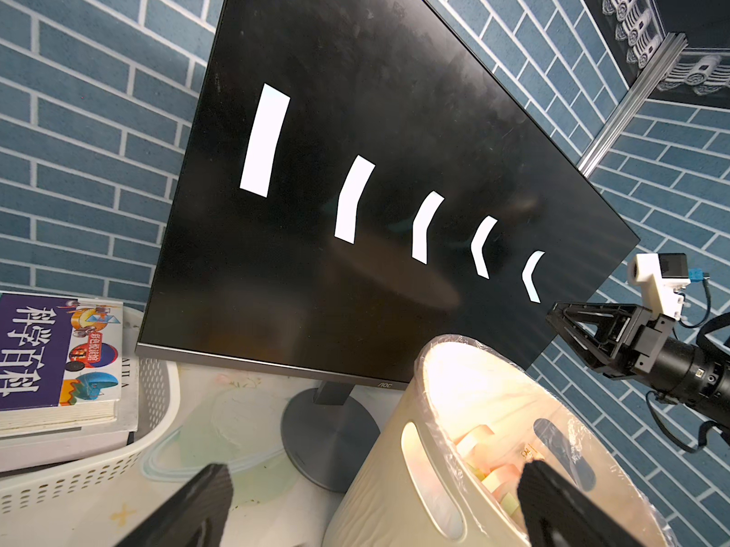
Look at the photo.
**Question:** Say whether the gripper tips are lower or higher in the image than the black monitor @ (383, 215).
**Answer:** Lower

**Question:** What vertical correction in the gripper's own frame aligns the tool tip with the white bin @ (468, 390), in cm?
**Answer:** Down by 20.9cm

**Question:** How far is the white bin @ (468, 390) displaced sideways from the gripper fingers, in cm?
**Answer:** Right by 12.7cm

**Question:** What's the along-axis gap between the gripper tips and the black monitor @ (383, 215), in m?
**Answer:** ~0.252m

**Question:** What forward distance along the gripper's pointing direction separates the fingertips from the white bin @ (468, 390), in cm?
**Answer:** ~25.3cm

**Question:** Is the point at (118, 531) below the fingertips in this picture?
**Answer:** Yes

